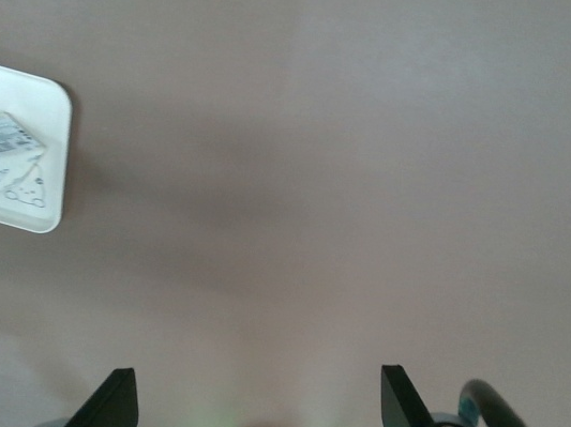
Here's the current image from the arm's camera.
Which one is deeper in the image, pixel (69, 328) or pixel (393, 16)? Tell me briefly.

I think pixel (69, 328).

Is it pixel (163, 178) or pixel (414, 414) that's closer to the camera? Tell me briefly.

Pixel (414, 414) sits closer.

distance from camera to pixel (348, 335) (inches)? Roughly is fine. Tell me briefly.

Its depth is about 24 inches.

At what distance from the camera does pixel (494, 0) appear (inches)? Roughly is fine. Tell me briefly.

It's 19 inches away.

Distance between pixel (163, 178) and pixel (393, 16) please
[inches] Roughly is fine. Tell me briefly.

Just about 14 inches.

